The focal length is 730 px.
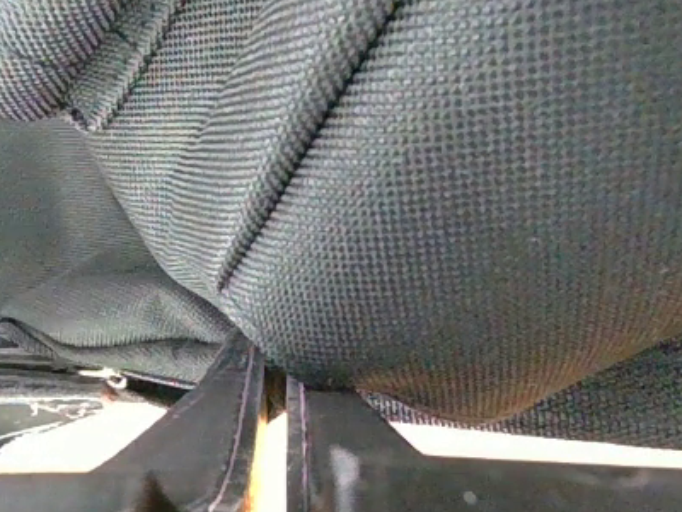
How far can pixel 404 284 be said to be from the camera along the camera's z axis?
100 millimetres

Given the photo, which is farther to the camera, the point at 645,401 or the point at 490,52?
the point at 645,401

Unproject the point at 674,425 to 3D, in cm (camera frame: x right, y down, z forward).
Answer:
(5.7, 2.9, 13.1)

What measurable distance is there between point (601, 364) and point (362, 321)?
0.039 metres

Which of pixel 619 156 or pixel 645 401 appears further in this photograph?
pixel 645 401

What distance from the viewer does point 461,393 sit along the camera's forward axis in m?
0.117

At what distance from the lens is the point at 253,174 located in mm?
98

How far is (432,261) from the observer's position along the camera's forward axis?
0.097m

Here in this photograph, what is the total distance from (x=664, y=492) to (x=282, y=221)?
70 millimetres

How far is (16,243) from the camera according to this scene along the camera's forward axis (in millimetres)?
226

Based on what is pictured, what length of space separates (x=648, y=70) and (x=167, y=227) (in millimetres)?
75

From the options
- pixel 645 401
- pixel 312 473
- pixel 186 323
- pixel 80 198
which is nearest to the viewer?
pixel 312 473

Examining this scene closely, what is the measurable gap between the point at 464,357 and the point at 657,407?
0.142 feet

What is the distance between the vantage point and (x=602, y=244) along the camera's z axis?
0.307 feet

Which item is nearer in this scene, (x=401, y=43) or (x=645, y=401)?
(x=401, y=43)

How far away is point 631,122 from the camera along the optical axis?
3.24 inches

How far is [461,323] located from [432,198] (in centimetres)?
2.3

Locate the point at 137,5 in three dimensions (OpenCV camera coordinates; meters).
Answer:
(-0.029, -0.035, 0.101)

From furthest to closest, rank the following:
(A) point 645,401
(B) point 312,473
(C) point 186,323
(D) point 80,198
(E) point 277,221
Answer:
(D) point 80,198 > (C) point 186,323 > (A) point 645,401 > (E) point 277,221 > (B) point 312,473

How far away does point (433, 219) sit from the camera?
3.62 inches

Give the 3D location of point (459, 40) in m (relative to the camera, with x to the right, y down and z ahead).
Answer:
(0.012, -0.023, 0.078)

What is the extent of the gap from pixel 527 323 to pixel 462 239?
19 millimetres

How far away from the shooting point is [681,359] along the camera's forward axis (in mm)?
128
